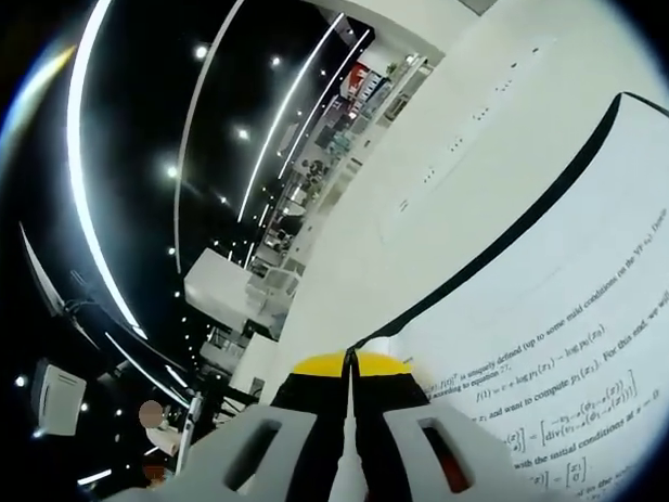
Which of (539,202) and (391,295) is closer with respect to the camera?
(539,202)

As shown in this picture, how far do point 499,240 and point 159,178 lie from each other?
347.2 cm

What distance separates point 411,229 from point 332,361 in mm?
129

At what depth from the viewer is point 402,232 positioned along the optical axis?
196 mm

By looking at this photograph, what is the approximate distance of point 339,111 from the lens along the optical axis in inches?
164.59

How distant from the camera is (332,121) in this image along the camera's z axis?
4.32 m

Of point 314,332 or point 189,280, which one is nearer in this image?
point 314,332

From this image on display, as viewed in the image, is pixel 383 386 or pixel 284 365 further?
pixel 284 365

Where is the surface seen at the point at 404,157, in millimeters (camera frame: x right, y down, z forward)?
(104, -140, 311)

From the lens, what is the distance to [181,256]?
381.6 centimetres

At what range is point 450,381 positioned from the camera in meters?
0.07

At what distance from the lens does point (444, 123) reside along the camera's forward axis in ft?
0.74

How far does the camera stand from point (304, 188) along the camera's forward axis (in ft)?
16.23

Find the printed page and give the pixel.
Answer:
(555, 346)

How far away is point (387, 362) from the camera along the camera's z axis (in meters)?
0.09

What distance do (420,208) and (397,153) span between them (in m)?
0.23

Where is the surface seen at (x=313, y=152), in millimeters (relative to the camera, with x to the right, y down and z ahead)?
(-486, -2245, 4873)

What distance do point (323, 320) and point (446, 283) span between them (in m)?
0.20
